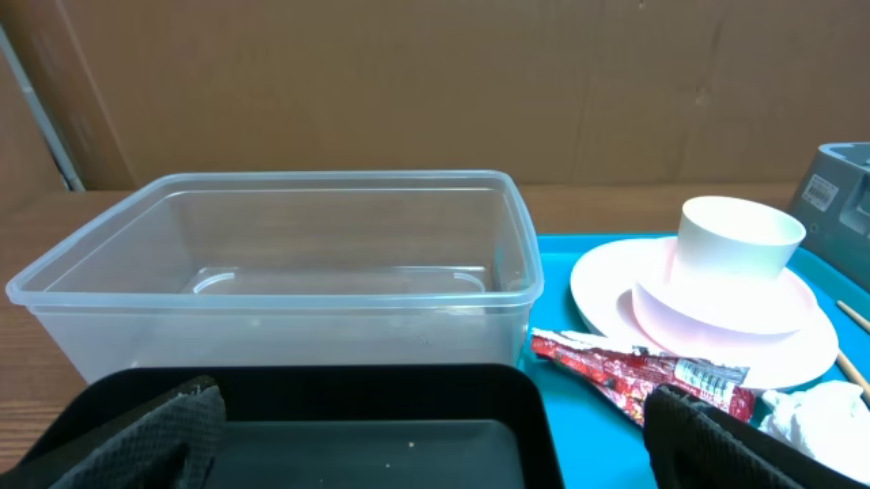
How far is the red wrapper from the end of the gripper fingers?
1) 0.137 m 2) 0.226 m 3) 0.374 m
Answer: 2
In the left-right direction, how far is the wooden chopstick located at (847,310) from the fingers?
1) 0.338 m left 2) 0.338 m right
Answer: 2
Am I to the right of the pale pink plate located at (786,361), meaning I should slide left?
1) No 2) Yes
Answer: 1
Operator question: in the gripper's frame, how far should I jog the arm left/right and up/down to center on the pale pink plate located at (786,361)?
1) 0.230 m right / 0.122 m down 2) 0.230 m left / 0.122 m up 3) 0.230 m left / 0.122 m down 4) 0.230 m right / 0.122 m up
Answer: 1
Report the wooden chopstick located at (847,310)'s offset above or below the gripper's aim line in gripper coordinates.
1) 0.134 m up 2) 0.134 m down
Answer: 2
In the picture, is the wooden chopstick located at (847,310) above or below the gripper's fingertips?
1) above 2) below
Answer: 1
